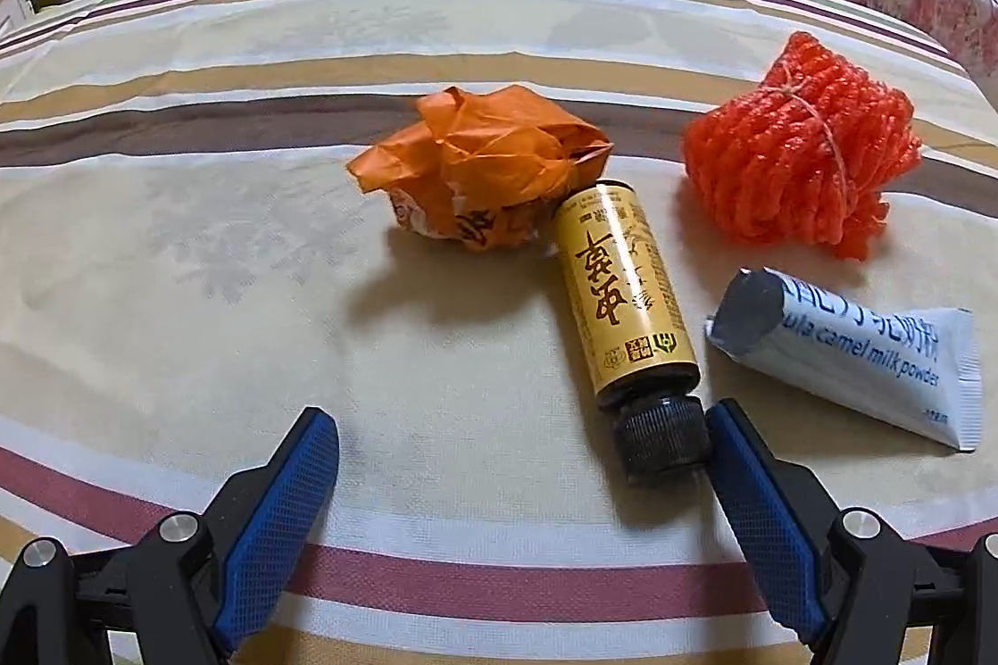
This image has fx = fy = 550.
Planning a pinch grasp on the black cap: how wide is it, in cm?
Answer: 1.9 cm
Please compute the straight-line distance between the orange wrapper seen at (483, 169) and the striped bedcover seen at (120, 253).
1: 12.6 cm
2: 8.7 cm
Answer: 1
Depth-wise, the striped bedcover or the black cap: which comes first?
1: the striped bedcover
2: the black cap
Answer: 2
